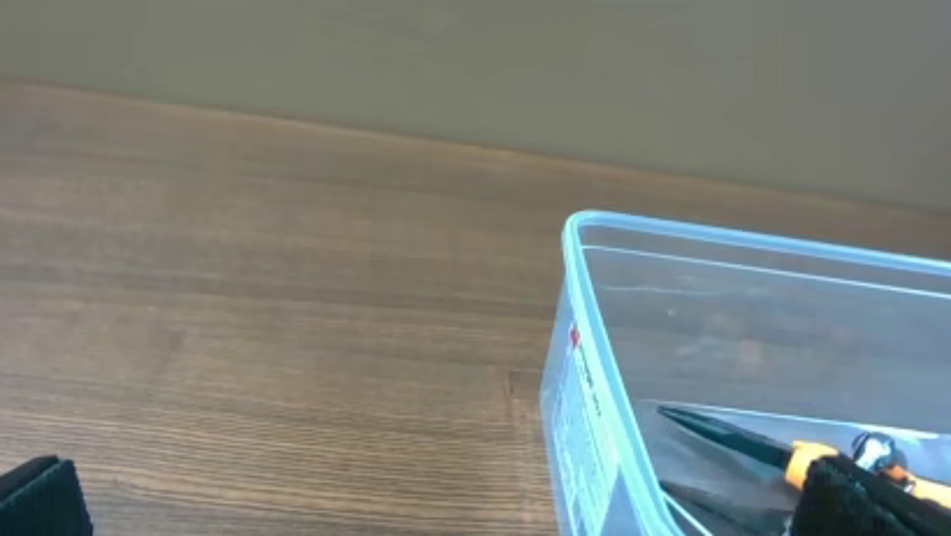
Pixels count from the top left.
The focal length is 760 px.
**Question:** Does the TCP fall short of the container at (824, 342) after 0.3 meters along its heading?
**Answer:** no

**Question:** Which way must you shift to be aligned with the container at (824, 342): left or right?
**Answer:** right

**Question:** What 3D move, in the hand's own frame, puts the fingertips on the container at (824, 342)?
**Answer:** right by 0.183 meters; down by 0.138 meters; forward by 0.232 meters

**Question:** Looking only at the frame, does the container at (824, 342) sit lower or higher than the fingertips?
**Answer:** higher

